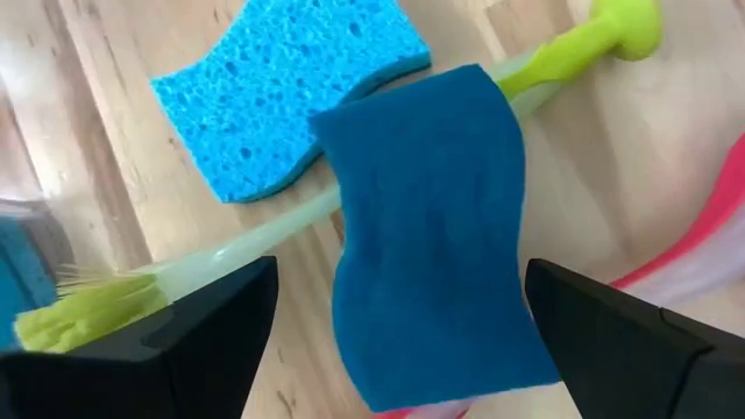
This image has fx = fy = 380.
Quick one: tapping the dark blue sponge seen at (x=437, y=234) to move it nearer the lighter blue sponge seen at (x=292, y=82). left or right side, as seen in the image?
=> right
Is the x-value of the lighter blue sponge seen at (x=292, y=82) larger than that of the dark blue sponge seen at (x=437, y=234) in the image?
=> no
